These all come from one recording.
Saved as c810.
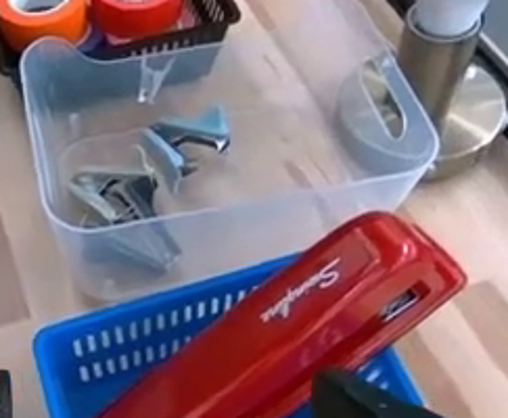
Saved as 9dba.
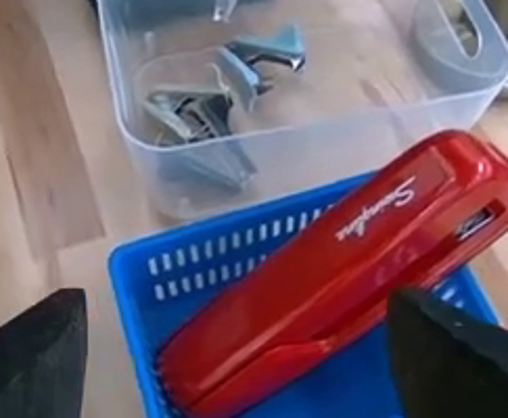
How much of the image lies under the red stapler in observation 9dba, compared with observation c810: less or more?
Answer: more
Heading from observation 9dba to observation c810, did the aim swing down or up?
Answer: up
